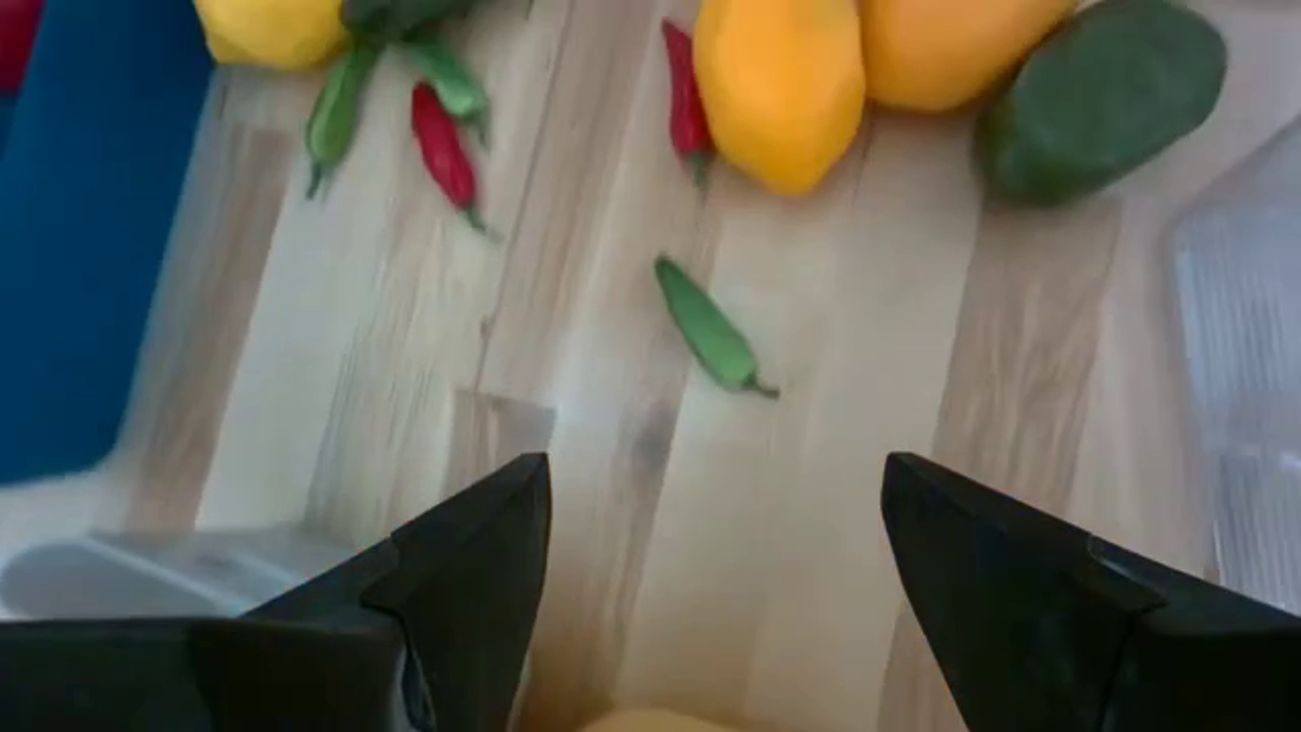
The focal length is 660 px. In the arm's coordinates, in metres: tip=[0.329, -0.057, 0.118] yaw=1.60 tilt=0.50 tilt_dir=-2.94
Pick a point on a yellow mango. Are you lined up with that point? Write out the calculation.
Yellow mango: at (779, 49)
Spot straight below the gripper: (720, 478)
Offset right in the picture: about 0.021 m
Offset up in the picture: about 0.128 m
Picture right, in the arm's axes = (cos(yaw), sin(yaw)) = (cos(1.60), sin(1.60)) = (-0.029, 1.000)
Picture up, in the arm's axes = (-sin(yaw), cos(yaw)) = (-1.000, -0.029)
Move = offset right * picture right + offset up * picture up = 0.021 * (-0.029, 1.000) + 0.128 * (-1.000, -0.029) = (-0.129, 0.017) m
New position = tip + move = (0.329, -0.057) + (-0.129, 0.017) = (0.200, -0.040) m
Distance to move = sqrt((-0.129)^2 + 0.017^2) = 0.130 m
Lined up (within 0.02 m)? 0.130 >= 0.02, so no
